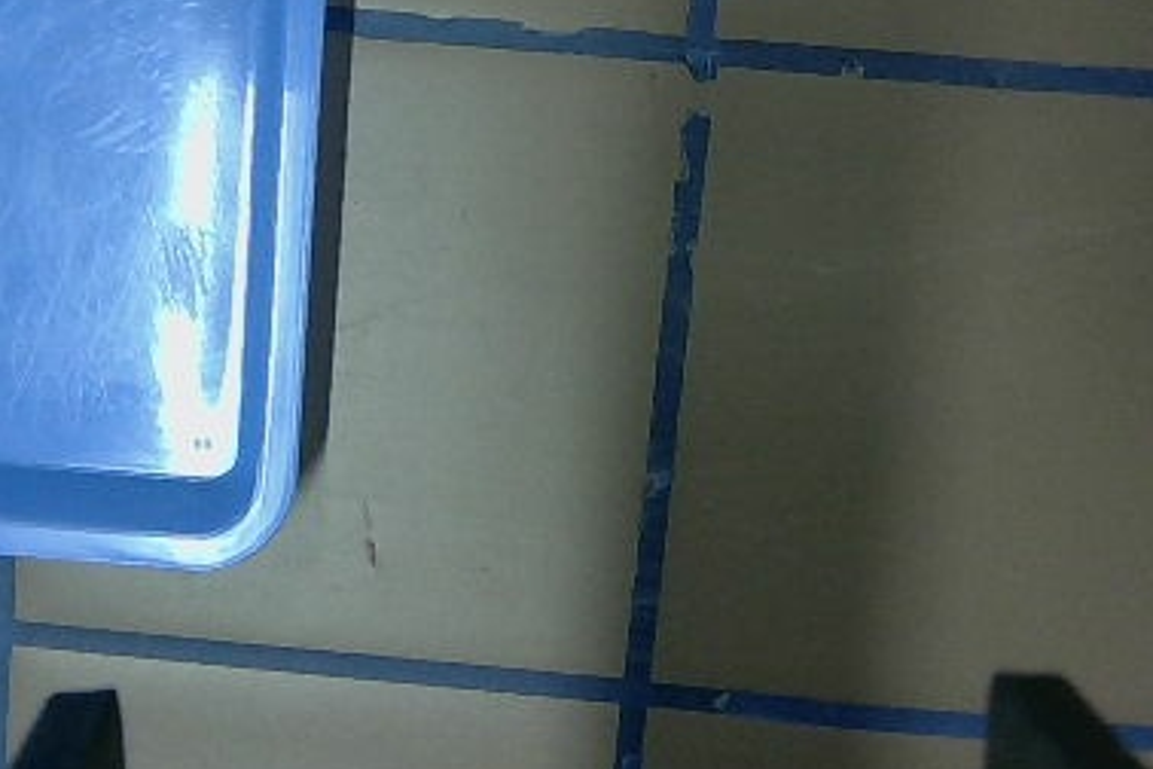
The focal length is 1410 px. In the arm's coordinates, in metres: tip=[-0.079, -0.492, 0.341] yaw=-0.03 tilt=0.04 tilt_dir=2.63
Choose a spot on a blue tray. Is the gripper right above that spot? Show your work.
Blue tray: pixel (56, 19)
Going straight down, the gripper lands at: (515, 276)
Error right in the image ~ -0.161 m
Error up in the image ~ 0.095 m
Image right, in the arm's axes = (cos(yaw), sin(yaw)) = (cos(-0.03), sin(-0.03)) = (1.000, -0.030)
Image up, in the arm's axes = (-sin(yaw), cos(yaw)) = (0.030, 1.000)
Move = error right * image right + error up * image up = -0.161 * (1.000, -0.030) + 0.095 * (0.030, 1.000) = (-0.158, 0.100) m
New position = tip + move = (-0.079, -0.492) + (-0.158, 0.100) = (-0.237, -0.392) m
Length of the move = sqrt((-0.158)**2 + 0.100**2) = 0.187 m
Lined up (within 0.02 m)? 0.187 >= 0.02, so no
